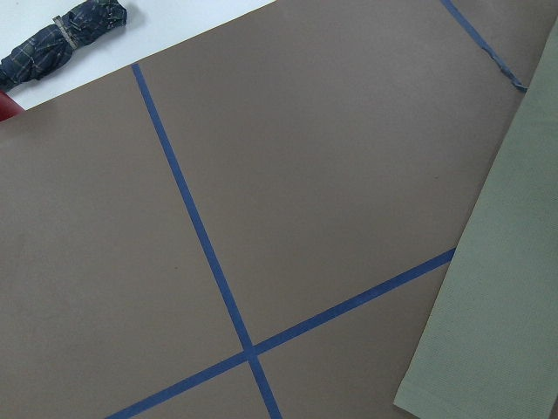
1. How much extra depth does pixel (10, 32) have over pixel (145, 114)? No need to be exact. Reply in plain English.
Pixel (10, 32) is 0.19 metres farther back.
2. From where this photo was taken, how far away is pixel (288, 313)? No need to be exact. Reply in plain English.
0.41 metres or so.
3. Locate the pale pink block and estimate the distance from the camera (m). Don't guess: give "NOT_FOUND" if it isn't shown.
NOT_FOUND
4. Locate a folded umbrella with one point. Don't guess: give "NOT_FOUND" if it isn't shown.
(65, 43)
